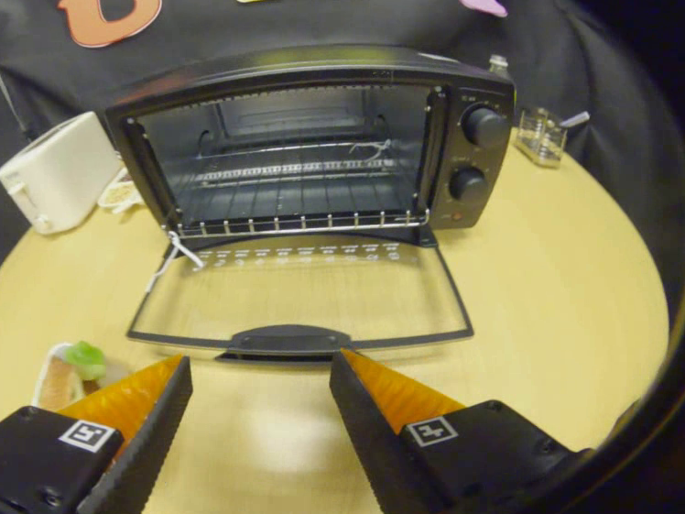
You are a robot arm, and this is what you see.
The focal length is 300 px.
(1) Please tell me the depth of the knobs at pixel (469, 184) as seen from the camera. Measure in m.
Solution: 0.231 m
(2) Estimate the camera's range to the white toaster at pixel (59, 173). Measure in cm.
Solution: 25.0 cm
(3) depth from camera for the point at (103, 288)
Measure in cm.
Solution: 25.6 cm
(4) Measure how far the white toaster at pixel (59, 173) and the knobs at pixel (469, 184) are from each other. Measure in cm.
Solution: 50.3 cm
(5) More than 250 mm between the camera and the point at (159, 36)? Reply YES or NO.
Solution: YES
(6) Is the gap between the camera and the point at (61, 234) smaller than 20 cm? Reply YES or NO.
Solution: NO
